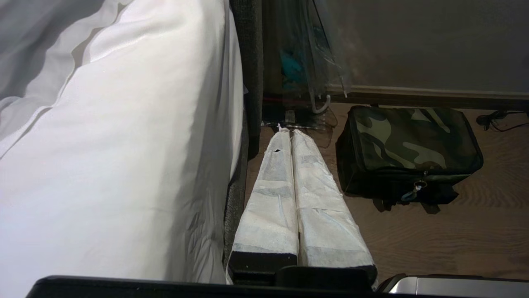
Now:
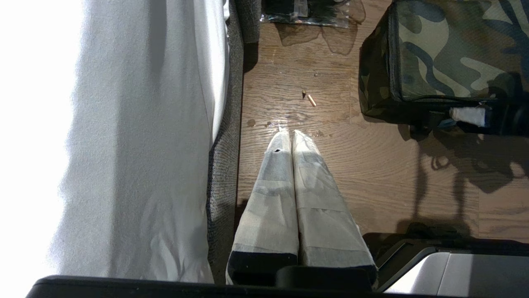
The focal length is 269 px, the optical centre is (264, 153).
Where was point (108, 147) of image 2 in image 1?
[203, 124]
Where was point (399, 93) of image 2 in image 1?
[363, 165]
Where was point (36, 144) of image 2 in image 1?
[186, 113]
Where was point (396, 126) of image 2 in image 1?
[371, 200]
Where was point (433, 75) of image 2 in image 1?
[386, 154]
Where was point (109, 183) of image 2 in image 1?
[202, 138]
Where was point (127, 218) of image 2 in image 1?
[203, 159]
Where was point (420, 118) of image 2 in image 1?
[387, 190]
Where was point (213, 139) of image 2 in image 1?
[230, 177]
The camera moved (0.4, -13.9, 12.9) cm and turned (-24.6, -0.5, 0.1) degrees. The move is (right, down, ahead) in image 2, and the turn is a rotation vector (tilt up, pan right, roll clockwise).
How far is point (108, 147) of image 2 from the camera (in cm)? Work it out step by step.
In image 1: (203, 124)
Lens distortion: small
Without the rotation = (203, 124) rotated by (24.6, 0.5, -0.1) degrees = (196, -7)
Shift in y = -7 - 147 = -154 px
Pixels from centre = -7 - 153 = -160 px
Depth = (focal length * move down - pixels from centre * move ahead) / shift = (269 * (-13.9) - (-160) * 12.9) / (-154) = (-3739.1 - (-2064)) / (-154) = -1675.1 / (-154) = 10.9 cm
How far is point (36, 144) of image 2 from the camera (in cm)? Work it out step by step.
In image 1: (186, 113)
Lens distortion: small
Without the rotation = (186, 113) rotated by (24.6, 0.5, -0.1) degrees = (175, -22)
Shift in y = -22 - 144 = -166 px
Pixels from centre = -22 - 153 = -175 px
Depth = (focal length * move down - pixels from centre * move ahead) / shift = (269 * (-13.9) - (-175) * 12.9) / (-166) = (-3739.1 - (-2257.5)) / (-166) = -1481.6 / (-166) = 8.9 cm
